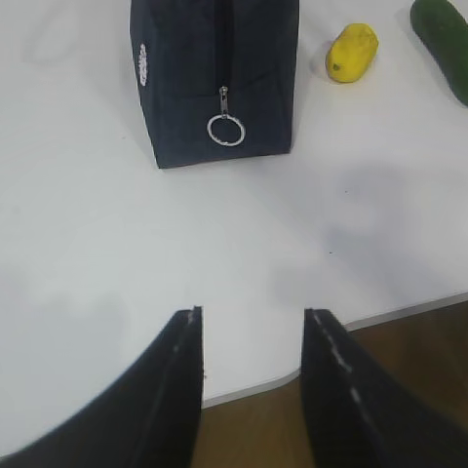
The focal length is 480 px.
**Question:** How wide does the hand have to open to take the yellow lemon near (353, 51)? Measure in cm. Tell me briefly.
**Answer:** Just about 4.0 centimeters.

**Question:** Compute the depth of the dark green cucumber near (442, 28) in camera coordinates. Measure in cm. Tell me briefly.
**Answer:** It's roughly 49.6 centimeters from the lens.

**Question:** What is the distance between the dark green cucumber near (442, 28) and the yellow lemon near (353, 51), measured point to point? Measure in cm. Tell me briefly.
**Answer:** Roughly 10.6 centimeters in a straight line.

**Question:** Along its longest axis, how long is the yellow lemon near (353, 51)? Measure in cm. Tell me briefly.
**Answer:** About 6.1 centimeters.

